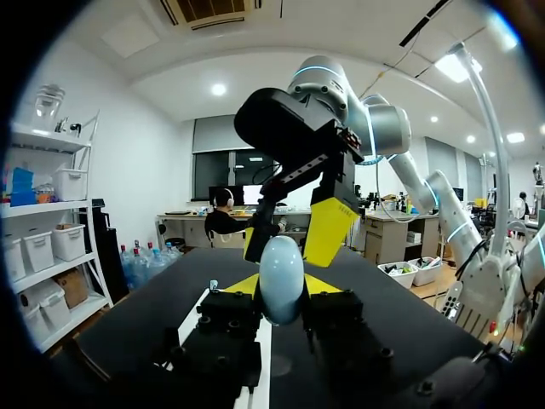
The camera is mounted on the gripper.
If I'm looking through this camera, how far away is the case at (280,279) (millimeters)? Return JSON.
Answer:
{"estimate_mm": 87}
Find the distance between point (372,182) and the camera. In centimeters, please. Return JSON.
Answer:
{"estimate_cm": 293}
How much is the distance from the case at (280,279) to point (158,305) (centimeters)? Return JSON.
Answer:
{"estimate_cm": 37}
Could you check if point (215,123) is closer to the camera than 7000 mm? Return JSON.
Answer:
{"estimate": true}
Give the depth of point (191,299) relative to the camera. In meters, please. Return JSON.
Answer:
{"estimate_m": 0.33}
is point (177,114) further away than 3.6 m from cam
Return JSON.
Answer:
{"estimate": false}
